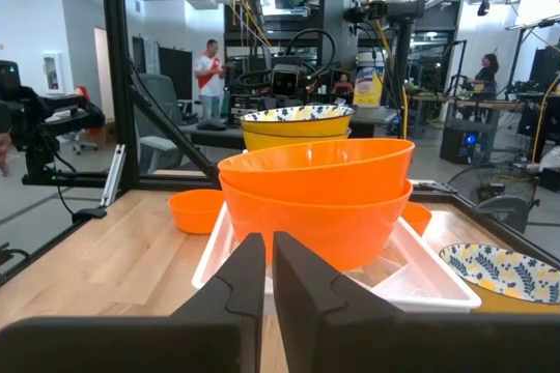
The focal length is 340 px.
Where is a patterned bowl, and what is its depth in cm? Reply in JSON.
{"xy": [510, 274], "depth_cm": 40.2}
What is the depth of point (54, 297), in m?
0.400
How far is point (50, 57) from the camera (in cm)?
490.0
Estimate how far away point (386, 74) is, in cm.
132.3
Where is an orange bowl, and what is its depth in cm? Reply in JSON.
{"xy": [339, 171], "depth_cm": 15.8}
